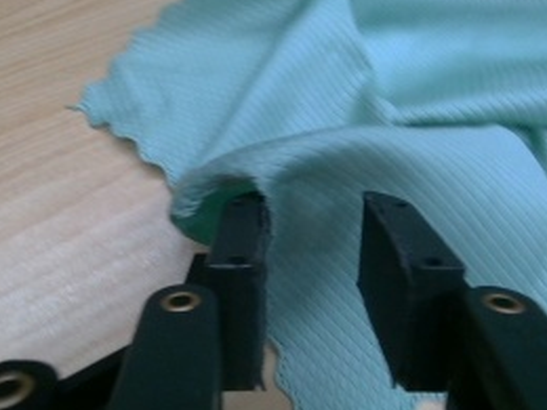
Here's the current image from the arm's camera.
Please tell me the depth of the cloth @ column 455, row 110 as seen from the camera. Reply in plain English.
Along the camera's viewing axis, the cloth @ column 455, row 110 is 16.7 cm out.
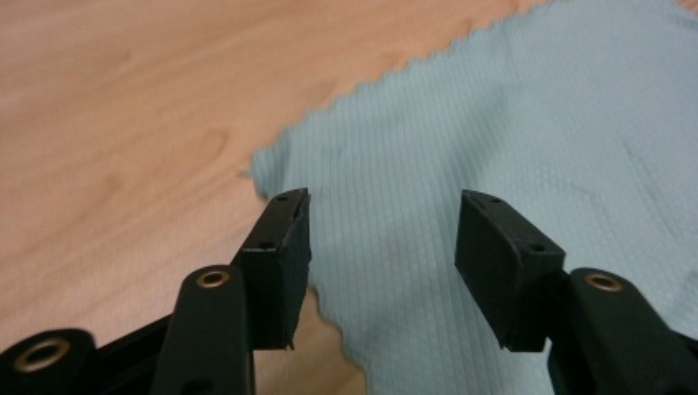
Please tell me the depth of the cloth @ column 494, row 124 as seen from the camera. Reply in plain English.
Along the camera's viewing axis, the cloth @ column 494, row 124 is 14.9 cm out.
